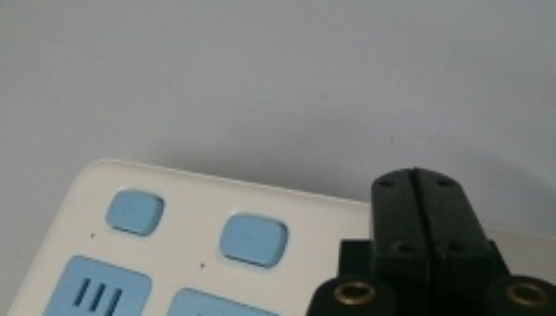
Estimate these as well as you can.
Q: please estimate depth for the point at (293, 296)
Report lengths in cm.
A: 12.0
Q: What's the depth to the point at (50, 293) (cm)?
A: 15.7
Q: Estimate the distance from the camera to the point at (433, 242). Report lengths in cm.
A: 7.5
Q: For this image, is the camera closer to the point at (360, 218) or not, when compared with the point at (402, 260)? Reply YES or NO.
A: NO
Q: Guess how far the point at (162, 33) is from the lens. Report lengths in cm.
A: 23.3
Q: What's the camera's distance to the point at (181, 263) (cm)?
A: 14.0
